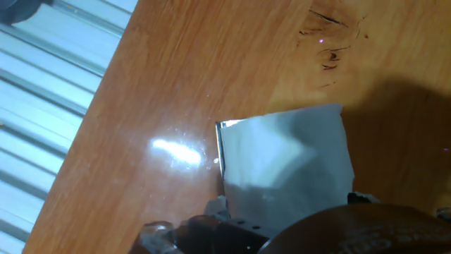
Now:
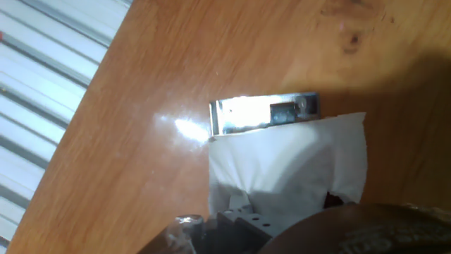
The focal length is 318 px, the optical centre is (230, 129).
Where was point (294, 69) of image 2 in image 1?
[280, 87]
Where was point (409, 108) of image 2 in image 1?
[390, 116]
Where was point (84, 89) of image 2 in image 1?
[81, 119]
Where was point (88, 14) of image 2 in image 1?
[82, 48]
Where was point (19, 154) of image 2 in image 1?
[18, 187]
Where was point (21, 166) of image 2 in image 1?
[21, 198]
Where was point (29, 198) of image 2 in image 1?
[29, 231]
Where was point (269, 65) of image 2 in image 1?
[256, 85]
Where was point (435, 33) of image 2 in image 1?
[407, 46]
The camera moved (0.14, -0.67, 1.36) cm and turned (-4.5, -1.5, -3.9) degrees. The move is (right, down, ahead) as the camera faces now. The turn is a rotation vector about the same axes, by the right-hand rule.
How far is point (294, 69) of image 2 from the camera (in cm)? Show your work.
Match in image 1: (280, 87)
Lens distortion: small
Corrected for the turn = (280, 87) rotated by (4.5, 1.5, 3.9) degrees = (293, 65)
Disparity in y = 65 − 69 = -4 px, too small to triangulate
Depth ≈ 30.6 cm
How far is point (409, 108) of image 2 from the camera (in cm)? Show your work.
Match in image 1: (390, 116)
Lens distortion: small
Corrected for the turn = (390, 116) rotated by (4.5, 1.5, 3.9) degrees = (403, 102)
Disparity in x = 403 − 409 = -6 px, too small to triangulate
Depth ≈ 30.4 cm
